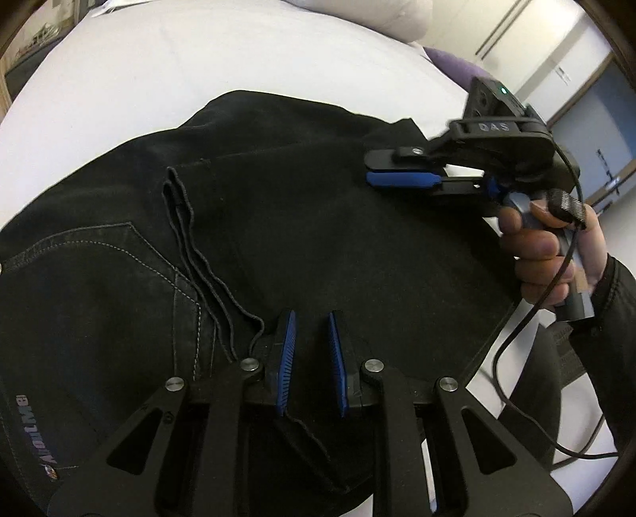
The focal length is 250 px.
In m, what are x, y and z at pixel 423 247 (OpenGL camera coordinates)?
(0.074, 0.008, -0.155)

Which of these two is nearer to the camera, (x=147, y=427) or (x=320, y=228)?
(x=147, y=427)

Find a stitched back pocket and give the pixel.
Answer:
[99, 271]

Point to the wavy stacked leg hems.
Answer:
(187,239)

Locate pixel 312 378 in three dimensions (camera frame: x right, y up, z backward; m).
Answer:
(-0.001, -0.054, -0.104)

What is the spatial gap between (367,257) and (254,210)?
0.069 metres

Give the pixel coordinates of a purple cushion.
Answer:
(453,64)

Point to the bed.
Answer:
[199,60]

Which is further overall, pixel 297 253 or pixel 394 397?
pixel 297 253

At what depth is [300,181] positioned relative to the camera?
14.1 cm

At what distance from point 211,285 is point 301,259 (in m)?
0.047

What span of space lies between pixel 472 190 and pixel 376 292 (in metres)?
0.113

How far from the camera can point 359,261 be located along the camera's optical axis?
137 mm

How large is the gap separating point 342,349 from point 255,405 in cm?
3.8

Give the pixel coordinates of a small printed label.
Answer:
[36, 434]

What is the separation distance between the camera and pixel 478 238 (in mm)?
172

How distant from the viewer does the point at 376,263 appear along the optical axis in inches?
5.50

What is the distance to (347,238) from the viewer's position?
0.459ft

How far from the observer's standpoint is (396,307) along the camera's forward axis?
131mm

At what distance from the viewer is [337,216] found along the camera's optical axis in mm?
143

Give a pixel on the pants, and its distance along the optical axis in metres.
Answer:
(318, 223), 0.137 metres

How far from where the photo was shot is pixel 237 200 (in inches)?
4.85

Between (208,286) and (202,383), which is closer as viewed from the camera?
(202,383)
